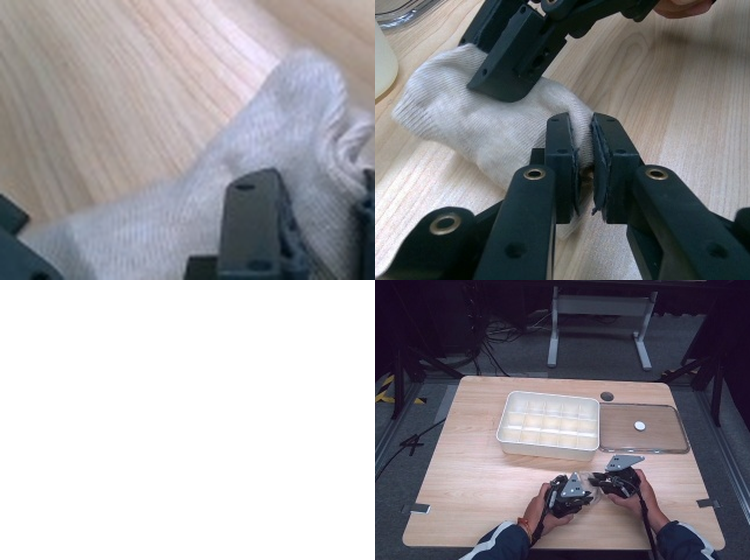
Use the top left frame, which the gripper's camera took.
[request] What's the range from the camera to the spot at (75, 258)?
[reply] 10.1cm.
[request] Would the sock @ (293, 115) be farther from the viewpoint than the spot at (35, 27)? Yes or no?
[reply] No.
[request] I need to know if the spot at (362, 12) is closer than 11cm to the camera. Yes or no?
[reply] No.
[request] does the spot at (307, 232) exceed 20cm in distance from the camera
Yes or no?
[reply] No.
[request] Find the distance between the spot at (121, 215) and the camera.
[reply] 10.4cm.
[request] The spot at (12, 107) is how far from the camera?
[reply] 17.1cm.
